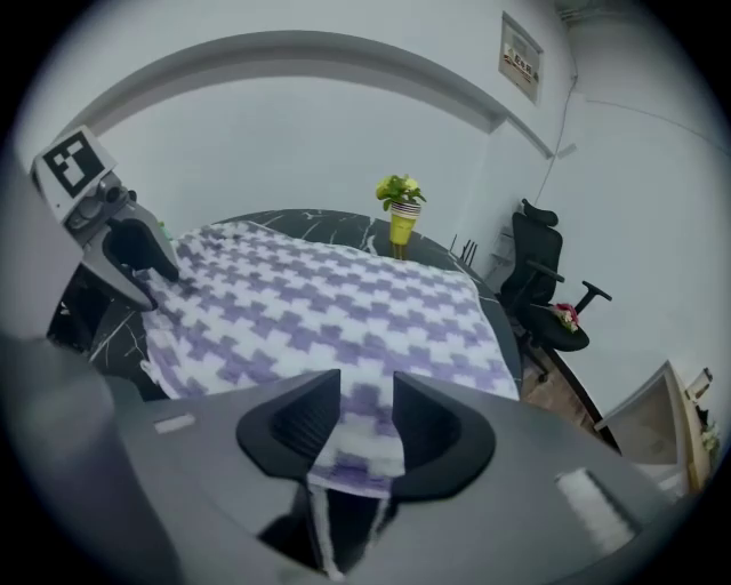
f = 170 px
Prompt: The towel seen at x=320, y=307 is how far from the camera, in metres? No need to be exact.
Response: 0.21 m

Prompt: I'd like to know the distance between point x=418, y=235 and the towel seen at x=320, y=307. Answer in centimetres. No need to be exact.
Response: 43 cm

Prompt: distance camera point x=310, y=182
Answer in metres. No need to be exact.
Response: 0.75 m

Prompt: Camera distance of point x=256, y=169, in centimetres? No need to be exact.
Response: 64 cm

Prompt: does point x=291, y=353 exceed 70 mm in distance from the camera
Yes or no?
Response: yes

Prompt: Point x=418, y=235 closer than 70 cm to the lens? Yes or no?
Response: yes

